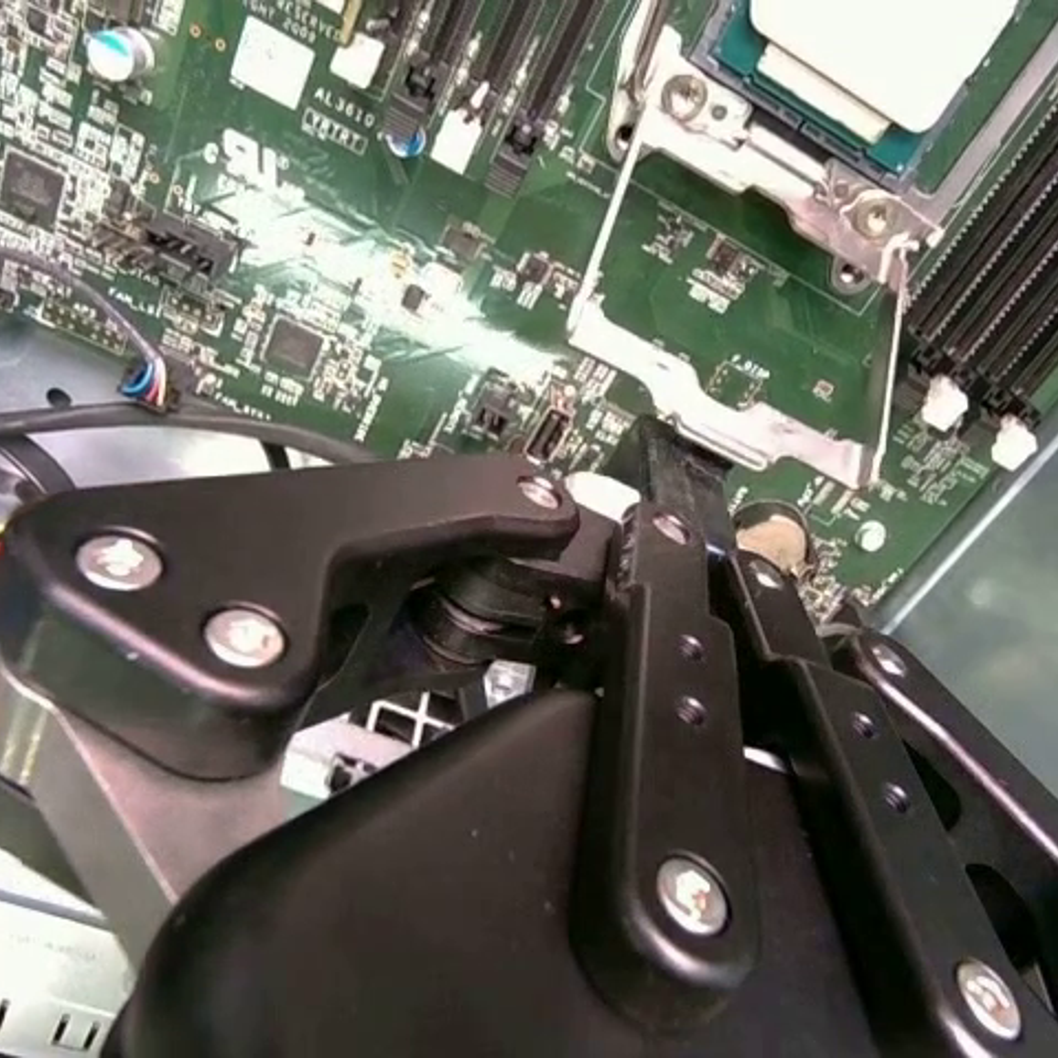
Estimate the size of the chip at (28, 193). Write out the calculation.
True size ~ 1.2 cm
Edge pixels: (20, 216), (41, 160)
Apparent size = sqrt((41 - 20)**2 + (216 - 160)**2) = 60 px
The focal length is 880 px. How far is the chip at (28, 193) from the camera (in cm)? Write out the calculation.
Depth = focal length * true size / apparent size = 880 * 1.2 / 60 = 17.6 cm
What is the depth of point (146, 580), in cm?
6.9
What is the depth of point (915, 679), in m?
0.119
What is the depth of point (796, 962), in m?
0.070
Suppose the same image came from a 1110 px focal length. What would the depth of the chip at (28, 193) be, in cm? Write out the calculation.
Depth = focal length * true size / apparent size = 1110 * 1.2 / 60 = 22.2 cm
